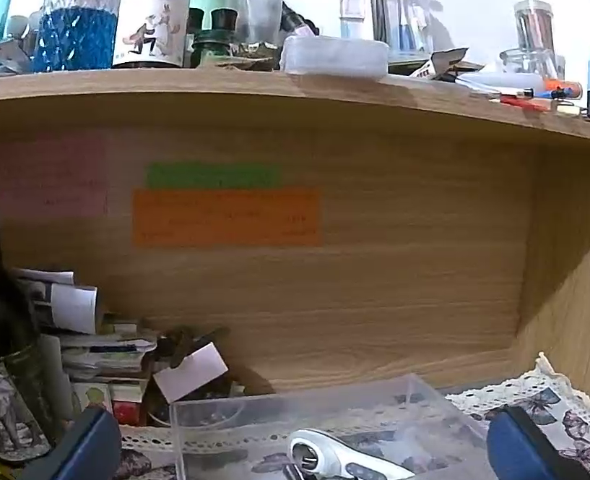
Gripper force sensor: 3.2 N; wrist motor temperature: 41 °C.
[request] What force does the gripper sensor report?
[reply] 3.2 N
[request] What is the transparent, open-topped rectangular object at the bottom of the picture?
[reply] A clear plastic bin
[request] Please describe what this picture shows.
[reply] The picture shows a shelf holding various containers and small items above a surface with a clear bin, a lace-edged floral cloth, and a stack of papers and small objects, with gripper fingers visible at the lower edges.
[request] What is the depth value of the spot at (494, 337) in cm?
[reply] 59 centimetres.
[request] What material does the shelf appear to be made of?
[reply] Wood
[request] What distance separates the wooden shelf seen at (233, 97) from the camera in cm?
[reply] 27 centimetres.
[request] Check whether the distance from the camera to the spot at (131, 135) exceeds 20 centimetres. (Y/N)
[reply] Y.
